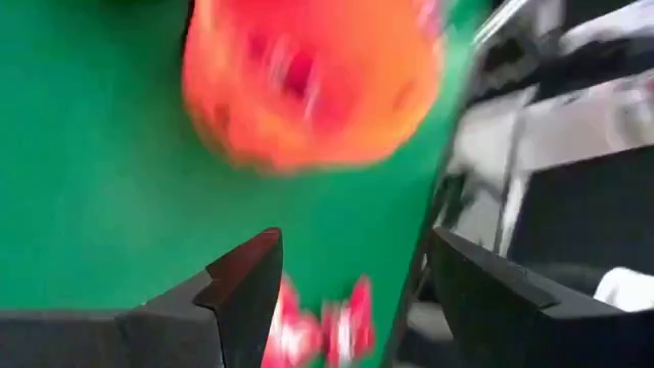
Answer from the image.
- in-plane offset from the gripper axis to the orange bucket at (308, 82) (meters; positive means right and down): (-0.031, -0.042)
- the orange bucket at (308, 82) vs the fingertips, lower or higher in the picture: higher
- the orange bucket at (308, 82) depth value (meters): 0.309
